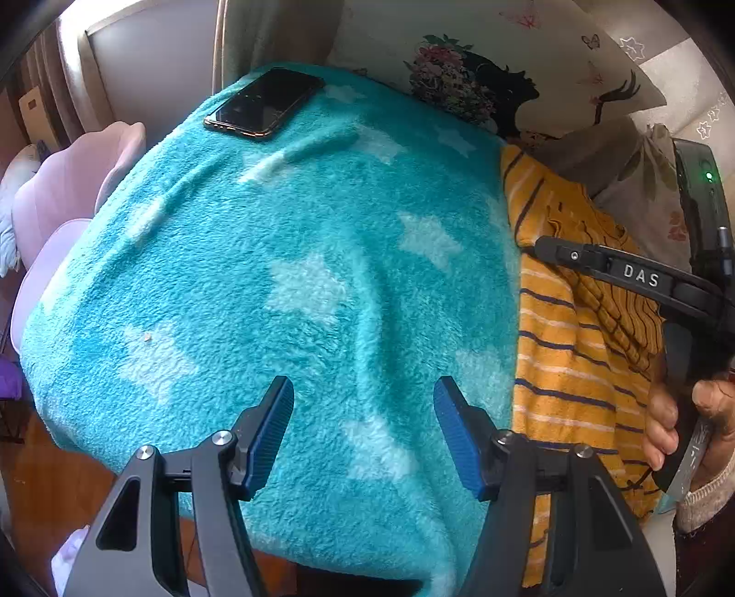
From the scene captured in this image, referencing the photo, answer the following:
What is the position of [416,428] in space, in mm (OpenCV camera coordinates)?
(31, 72, 155)

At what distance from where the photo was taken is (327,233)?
0.618 feet

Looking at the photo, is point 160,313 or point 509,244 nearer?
point 160,313

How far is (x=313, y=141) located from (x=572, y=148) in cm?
41.5

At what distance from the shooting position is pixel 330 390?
155mm

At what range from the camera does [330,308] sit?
172 millimetres

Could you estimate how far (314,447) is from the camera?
0.463 ft

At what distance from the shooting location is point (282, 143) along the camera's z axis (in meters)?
0.215

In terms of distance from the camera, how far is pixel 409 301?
0.186 meters

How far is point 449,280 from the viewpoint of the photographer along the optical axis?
200mm

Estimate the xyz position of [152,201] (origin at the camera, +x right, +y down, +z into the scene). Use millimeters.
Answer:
(-166, -82, 164)

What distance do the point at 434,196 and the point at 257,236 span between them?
15.2cm

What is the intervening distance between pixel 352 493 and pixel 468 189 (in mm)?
270

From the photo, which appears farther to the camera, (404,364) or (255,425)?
(404,364)

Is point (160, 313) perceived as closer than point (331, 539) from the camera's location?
No

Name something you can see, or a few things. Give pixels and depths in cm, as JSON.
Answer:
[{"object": "teal blanket", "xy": [285, 285], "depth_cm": 17.0}]

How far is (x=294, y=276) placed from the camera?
0.174 meters

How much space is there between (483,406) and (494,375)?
0.080 ft
